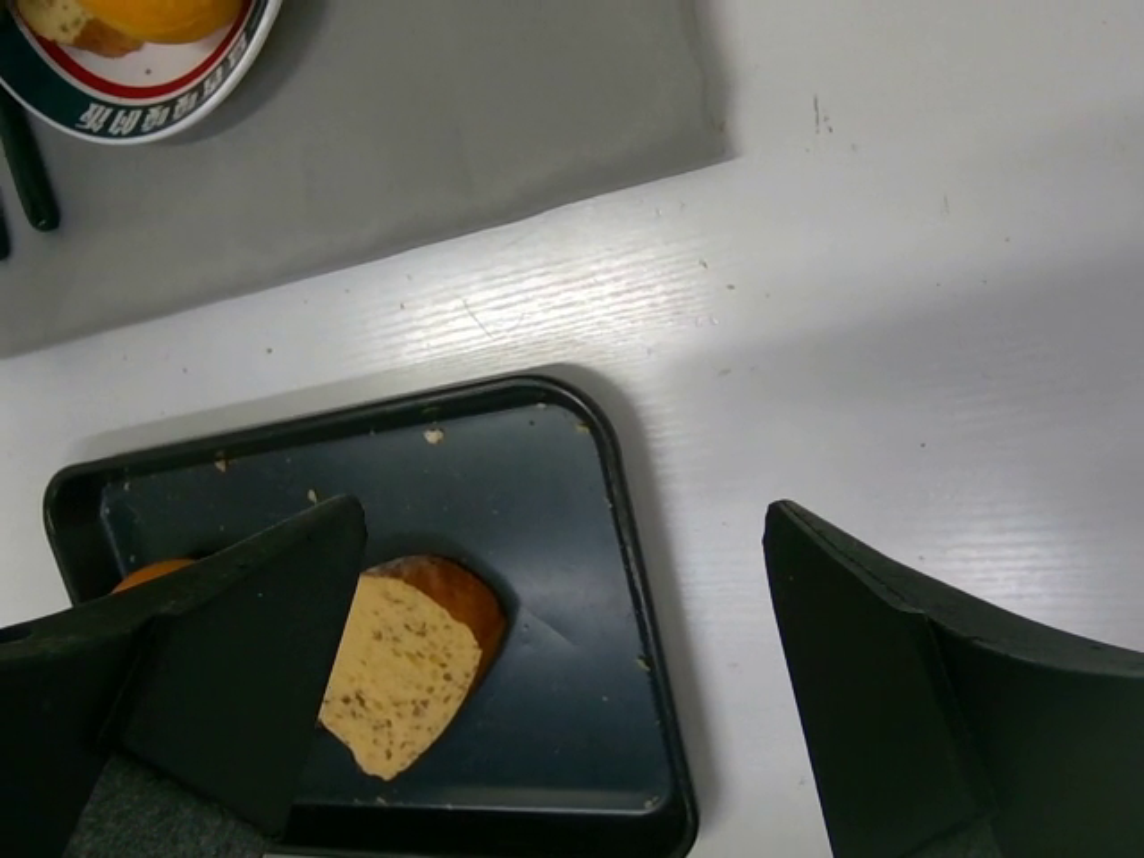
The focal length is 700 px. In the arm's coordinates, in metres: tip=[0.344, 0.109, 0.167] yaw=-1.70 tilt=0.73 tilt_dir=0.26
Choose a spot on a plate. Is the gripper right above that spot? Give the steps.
Plate: at (145, 97)
Going straight down, the gripper lands at: (695, 399)
Gap right in the picture: about -0.249 m
Gap up in the picture: about 0.130 m
Picture right, in the arm's axes = (cos(yaw), sin(yaw)) = (cos(-1.70), sin(-1.70)) = (-0.129, -0.992)
Picture up, in the arm's axes = (-sin(yaw), cos(yaw)) = (0.992, -0.129)
Move = gap right * picture right + gap up * picture up = -0.249 * (-0.129, -0.992) + 0.130 * (0.992, -0.129) = (0.161, 0.230) m
Target = tip + move = (0.344, 0.109) + (0.161, 0.230) = (0.505, 0.339) m
Distance to move = sqrt(0.161^2 + 0.230^2) = 0.281 m
Lined up (within 0.02 m)? 0.281 >= 0.02, so no
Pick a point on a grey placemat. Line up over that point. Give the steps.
Grey placemat: at (390, 126)
Going straight down, the gripper lands at: (695, 399)
Gap right in the picture: about -0.127 m
Gap up in the picture: about 0.112 m
Picture right, in the arm's axes = (cos(yaw), sin(yaw)) = (cos(-1.70), sin(-1.70)) = (-0.129, -0.992)
Picture up, in the arm's axes = (-sin(yaw), cos(yaw)) = (0.992, -0.129)
Move = gap right * picture right + gap up * picture up = -0.127 * (-0.129, -0.992) + 0.112 * (0.992, -0.129) = (0.127, 0.112) m
Target = tip + move = (0.344, 0.109) + (0.127, 0.112) = (0.471, 0.221) m
Distance to move = sqrt(0.127^2 + 0.112^2) = 0.169 m
Lined up before the move (within 0.02 m)? 0.169 >= 0.02, so no
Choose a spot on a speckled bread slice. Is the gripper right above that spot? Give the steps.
Speckled bread slice: at (61, 31)
Going straight down, the gripper lands at: (695, 399)
Gap right in the picture: about -0.272 m
Gap up in the picture: about 0.154 m
Picture right, in the arm's axes = (cos(yaw), sin(yaw)) = (cos(-1.70), sin(-1.70)) = (-0.129, -0.992)
Picture up, in the arm's axes = (-sin(yaw), cos(yaw)) = (0.992, -0.129)
Move = gap right * picture right + gap up * picture up = -0.272 * (-0.129, -0.992) + 0.154 * (0.992, -0.129) = (0.188, 0.250) m
Target = tip + move = (0.344, 0.109) + (0.188, 0.250) = (0.532, 0.359) m
Distance to move = sqrt(0.188^2 + 0.250^2) = 0.313 m
Lined up (within 0.02 m)? 0.313 >= 0.02, so no
